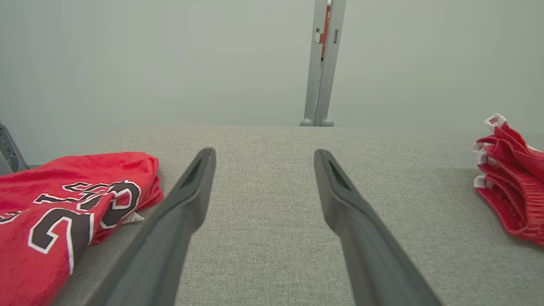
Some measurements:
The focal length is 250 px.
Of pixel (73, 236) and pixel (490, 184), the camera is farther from pixel (490, 184).
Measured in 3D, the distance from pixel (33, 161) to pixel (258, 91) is 0.847 m.
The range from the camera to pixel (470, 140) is 0.429 m.
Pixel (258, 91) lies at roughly 0.736 m from the camera.
